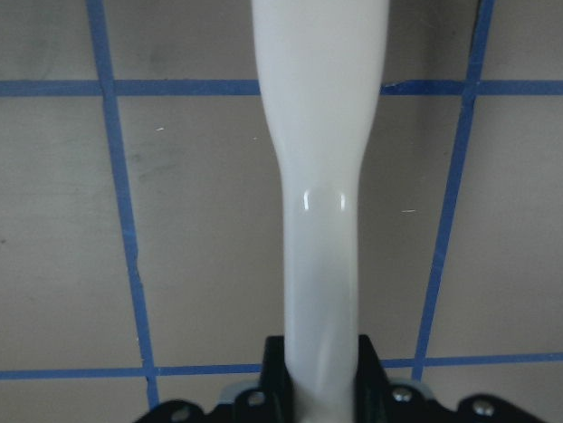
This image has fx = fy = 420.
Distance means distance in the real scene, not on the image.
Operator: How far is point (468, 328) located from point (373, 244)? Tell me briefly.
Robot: distance from point (468, 328) to point (373, 244) is roughly 12.5 cm
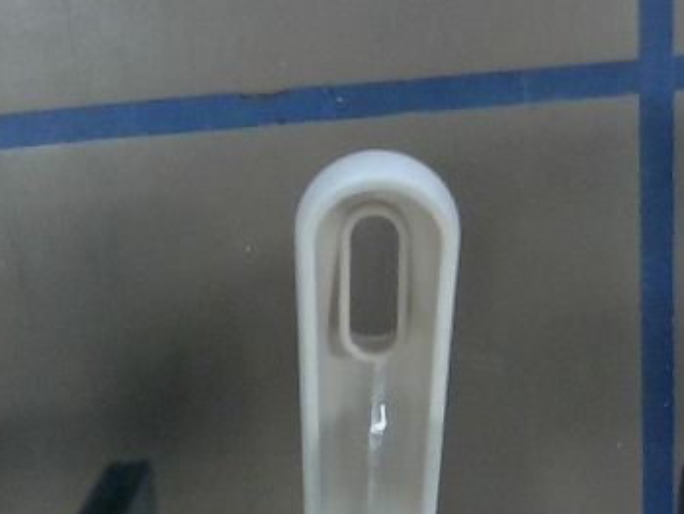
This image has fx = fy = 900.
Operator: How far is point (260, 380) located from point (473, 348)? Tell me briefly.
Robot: distance from point (260, 380) to point (473, 348) is roughly 6.4 cm
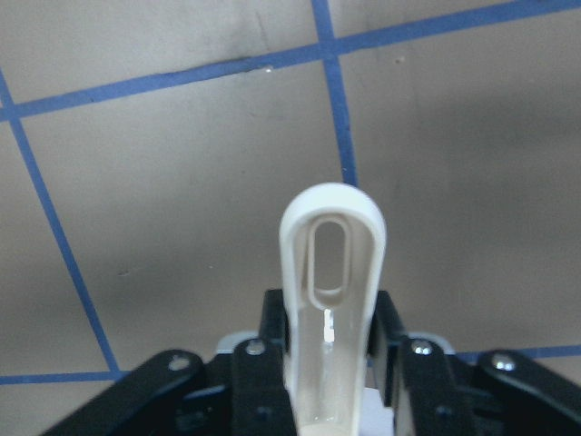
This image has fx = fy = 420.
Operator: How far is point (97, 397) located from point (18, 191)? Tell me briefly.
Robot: distance from point (97, 397) to point (18, 191) is roughly 30.3 cm
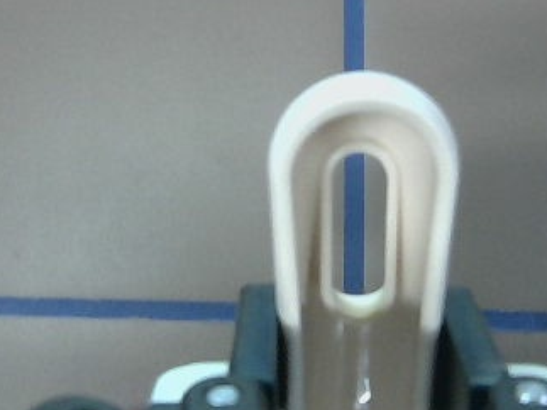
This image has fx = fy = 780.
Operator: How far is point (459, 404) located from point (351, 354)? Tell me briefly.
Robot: distance from point (459, 404) to point (351, 354) is roughly 3.1 cm
